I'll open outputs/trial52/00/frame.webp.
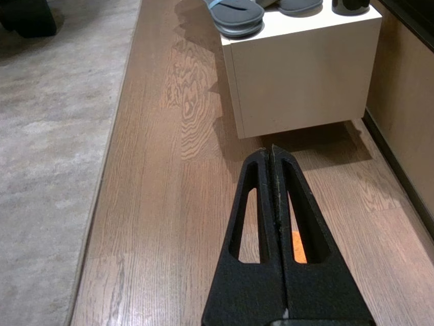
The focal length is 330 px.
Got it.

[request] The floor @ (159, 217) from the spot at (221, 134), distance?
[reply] About 0.38 m
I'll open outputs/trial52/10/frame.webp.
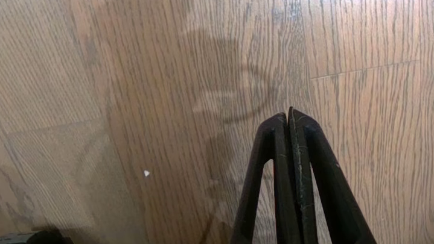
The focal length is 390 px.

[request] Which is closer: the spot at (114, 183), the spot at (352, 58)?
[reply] The spot at (352, 58)
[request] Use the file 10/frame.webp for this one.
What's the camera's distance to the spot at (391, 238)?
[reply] About 0.52 m
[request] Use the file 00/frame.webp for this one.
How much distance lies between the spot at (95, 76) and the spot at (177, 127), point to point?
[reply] About 0.61 m
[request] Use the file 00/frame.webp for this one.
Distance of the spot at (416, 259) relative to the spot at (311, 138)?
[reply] About 0.49 m
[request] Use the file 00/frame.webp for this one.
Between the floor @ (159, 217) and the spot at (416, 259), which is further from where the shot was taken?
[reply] The floor @ (159, 217)
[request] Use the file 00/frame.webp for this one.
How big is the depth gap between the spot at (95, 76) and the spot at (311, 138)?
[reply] About 0.51 m
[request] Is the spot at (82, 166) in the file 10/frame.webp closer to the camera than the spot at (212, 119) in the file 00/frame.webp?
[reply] Yes
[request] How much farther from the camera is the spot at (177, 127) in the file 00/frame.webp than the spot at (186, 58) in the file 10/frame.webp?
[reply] 0.79 m
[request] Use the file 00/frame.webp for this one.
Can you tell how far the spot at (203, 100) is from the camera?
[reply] About 1.33 m
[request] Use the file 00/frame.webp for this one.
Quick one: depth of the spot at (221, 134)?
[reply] About 1.17 m
